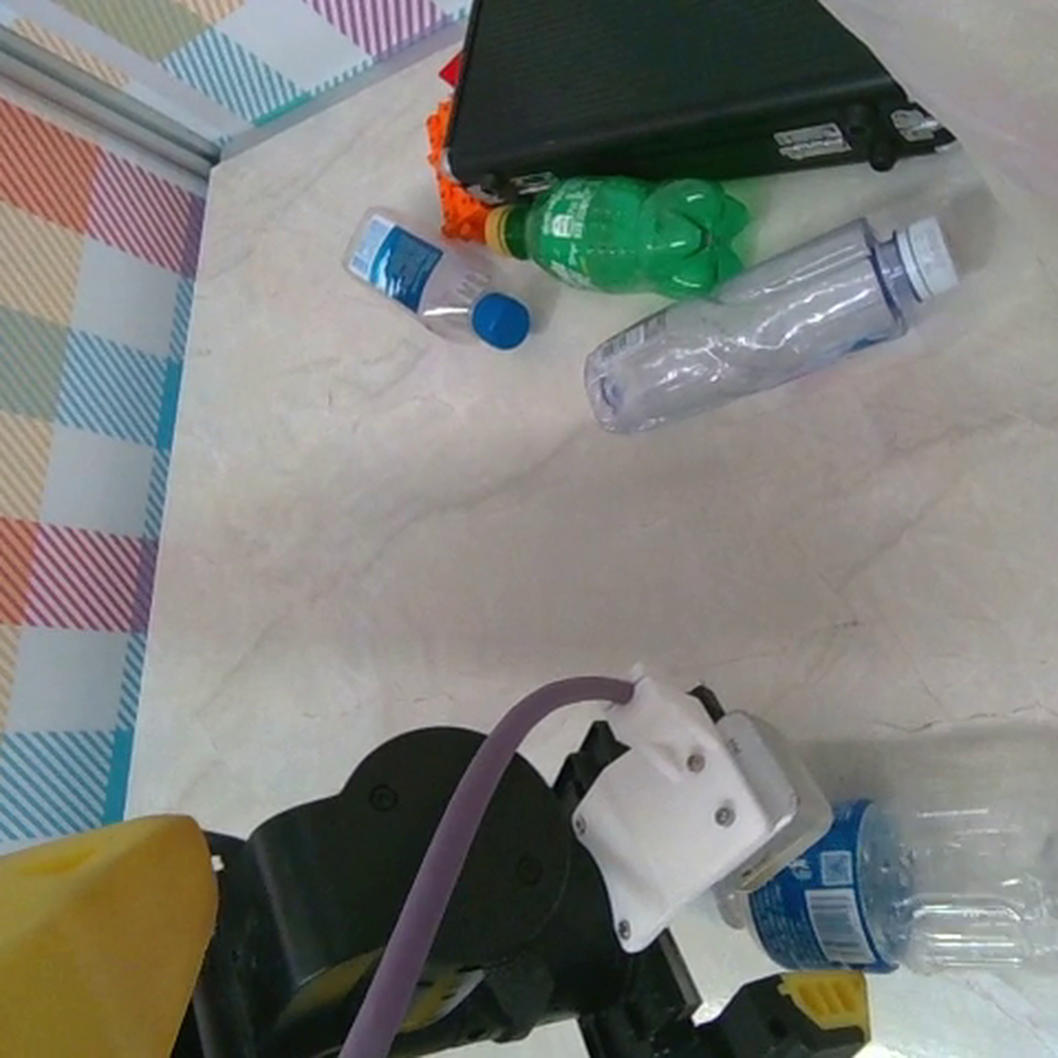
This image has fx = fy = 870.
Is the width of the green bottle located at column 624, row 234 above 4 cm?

Yes.

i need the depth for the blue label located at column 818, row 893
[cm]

32.1 cm, roughly.

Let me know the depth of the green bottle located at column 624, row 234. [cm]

About 43.7 cm.

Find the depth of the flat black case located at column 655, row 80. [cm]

Roughly 42.8 cm from the viewpoint.

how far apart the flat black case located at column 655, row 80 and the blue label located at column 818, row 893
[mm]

My estimate is 379 mm.

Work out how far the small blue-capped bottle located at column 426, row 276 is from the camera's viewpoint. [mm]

That's 516 mm.

